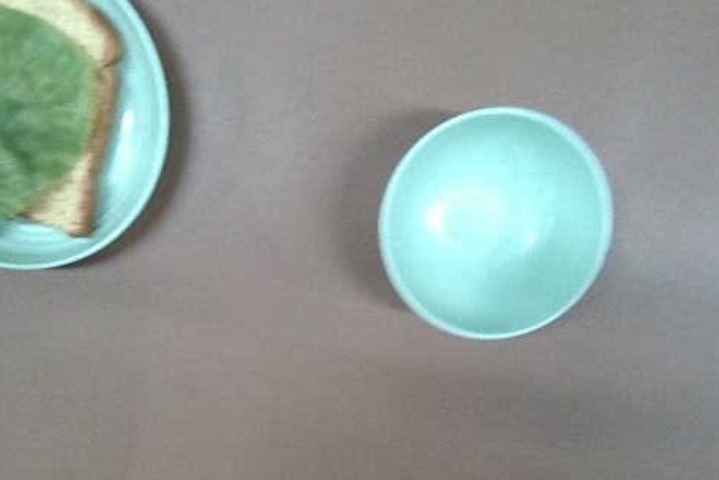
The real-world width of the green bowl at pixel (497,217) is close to 13.8 cm.
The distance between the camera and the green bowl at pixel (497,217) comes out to 38.3 cm.
